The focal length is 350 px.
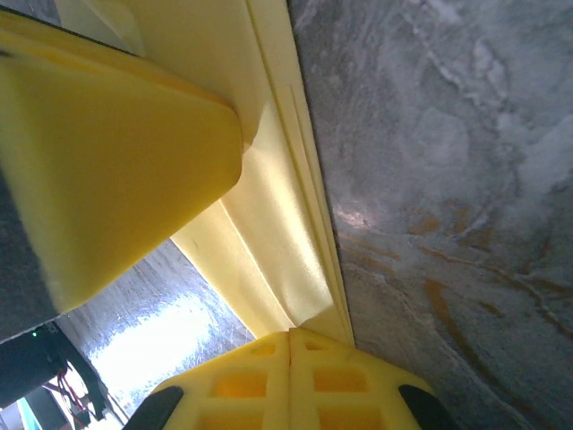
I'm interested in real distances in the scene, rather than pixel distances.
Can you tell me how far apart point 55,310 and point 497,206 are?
6.6 cm

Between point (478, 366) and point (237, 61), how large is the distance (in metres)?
0.074

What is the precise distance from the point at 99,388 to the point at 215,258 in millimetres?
315

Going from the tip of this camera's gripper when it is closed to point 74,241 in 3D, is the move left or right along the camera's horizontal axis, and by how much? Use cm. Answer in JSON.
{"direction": "left", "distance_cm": 3.1}

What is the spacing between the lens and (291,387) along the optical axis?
0.207 feet

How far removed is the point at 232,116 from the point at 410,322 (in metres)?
0.053

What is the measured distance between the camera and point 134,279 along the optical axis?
0.527ft

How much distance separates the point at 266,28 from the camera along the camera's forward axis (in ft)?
0.213

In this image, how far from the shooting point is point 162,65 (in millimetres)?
88

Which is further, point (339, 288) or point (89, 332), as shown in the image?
point (89, 332)

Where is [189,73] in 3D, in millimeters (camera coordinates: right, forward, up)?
(-23, 83, 34)

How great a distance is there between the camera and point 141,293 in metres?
0.161

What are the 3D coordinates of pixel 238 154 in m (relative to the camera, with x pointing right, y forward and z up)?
(-0.010, 0.072, 0.013)

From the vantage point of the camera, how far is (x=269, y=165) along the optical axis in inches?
3.03

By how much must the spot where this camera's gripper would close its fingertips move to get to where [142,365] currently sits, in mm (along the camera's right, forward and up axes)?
(-85, 108, -51)

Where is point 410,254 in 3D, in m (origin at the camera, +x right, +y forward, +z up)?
(0.022, 0.062, -0.007)

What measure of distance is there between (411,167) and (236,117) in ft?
0.118

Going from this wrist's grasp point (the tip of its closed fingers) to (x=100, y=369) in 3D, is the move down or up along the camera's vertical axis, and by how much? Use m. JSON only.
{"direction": "down", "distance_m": 0.096}

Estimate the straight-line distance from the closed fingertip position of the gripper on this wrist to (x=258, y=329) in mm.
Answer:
14

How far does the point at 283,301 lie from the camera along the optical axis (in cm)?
9.1

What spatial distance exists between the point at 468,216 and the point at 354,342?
0.041m

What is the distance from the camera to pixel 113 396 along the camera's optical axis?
29.8 centimetres

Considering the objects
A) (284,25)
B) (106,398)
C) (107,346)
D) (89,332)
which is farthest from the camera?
(106,398)

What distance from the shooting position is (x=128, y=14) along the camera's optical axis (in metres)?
0.090

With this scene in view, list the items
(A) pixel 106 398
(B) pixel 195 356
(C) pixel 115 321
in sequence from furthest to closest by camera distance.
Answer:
1. (A) pixel 106 398
2. (C) pixel 115 321
3. (B) pixel 195 356

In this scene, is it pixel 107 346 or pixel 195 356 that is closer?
pixel 195 356
